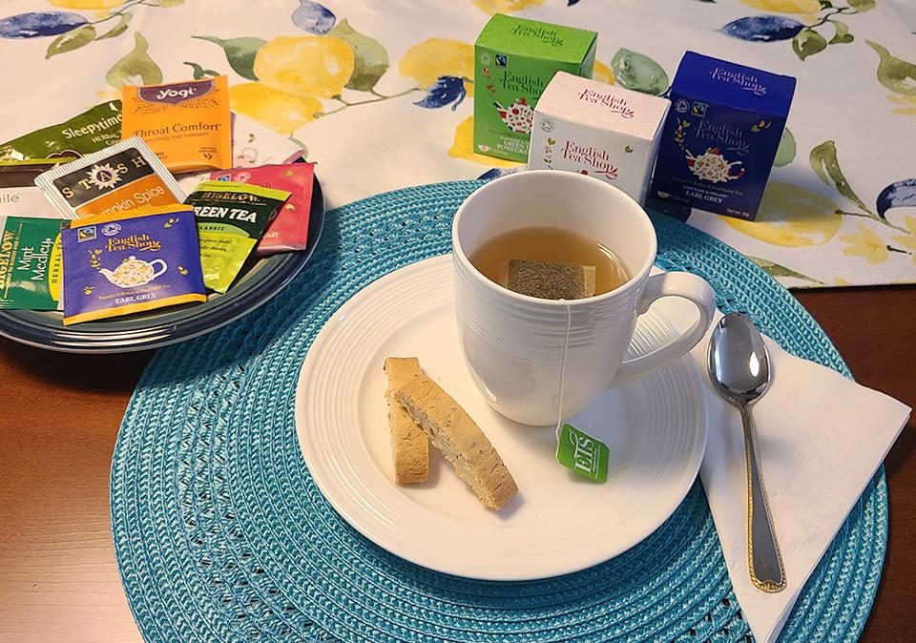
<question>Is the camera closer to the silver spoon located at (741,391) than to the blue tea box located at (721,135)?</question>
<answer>yes</answer>
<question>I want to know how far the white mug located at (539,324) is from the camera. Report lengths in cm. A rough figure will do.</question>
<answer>I'd say 49 cm.</answer>
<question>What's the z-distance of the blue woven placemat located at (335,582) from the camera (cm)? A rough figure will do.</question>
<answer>52 cm, roughly.</answer>
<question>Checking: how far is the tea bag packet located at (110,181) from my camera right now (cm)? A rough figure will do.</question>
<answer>Looks like 66 cm.</answer>
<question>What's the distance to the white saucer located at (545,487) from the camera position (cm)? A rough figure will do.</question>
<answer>Its depth is about 53 cm.</answer>
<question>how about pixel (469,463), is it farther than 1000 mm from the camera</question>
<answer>no</answer>
